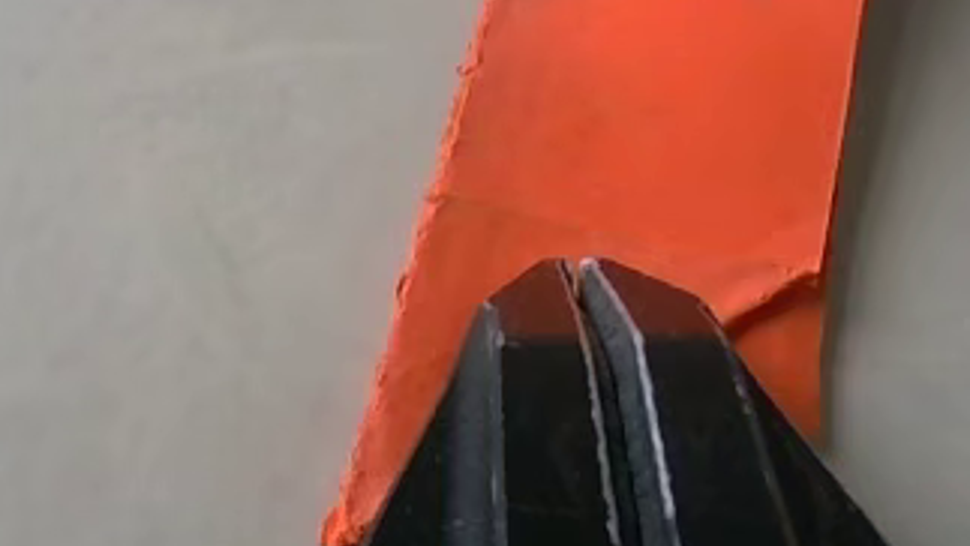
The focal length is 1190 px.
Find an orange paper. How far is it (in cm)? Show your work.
Position in the image: (653, 88)
Edge pixels: (474, 48), (840, 155)
Size in pixels = sqrt((840 - 474)^2 + (155 - 48)^2) = 381 px
Physical size ≈ 3.8 cm
Distance = focal length * physical size / size in pixels = 1190 * 3.8 / 381 = 11.9 cm
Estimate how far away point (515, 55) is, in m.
0.119
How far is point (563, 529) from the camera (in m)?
0.063
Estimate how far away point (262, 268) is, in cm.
11.1
